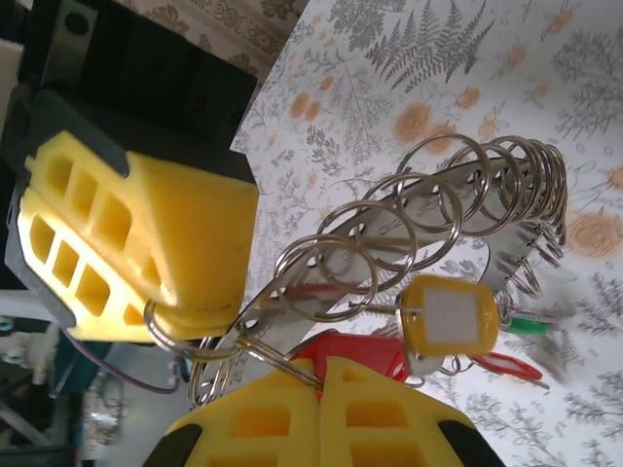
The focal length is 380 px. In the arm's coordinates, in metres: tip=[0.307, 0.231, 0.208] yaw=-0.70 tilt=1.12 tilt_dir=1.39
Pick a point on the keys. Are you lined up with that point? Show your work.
Keys: pixel (450, 315)
Going straight down, the gripper lands at: (566, 396)
Error right in the image ≈ 0.025 m (measured in the arm's xy plane; from this camera angle, the point appears left of the landing spot)
Error up in the image ≈ 0.014 m
Image right, in the arm's axes = (cos(yaw), sin(yaw)) = (cos(-0.70), sin(-0.70)) = (0.765, -0.644)
Image up, in the arm's axes = (-sin(yaw), cos(yaw)) = (0.644, 0.765)
Move = error right * image right + error up * image up = 0.025 * (0.765, -0.644) + 0.014 * (0.644, 0.765) = (0.028, -0.005) m
New position = tip + move = (0.307, 0.231) + (0.028, -0.005) = (0.335, 0.226) m
Length of the move = sqrt(0.028^2 + (-0.005)^2) = 0.028 m
Lined up (within 0.02 m)? 0.028 >= 0.02, so no
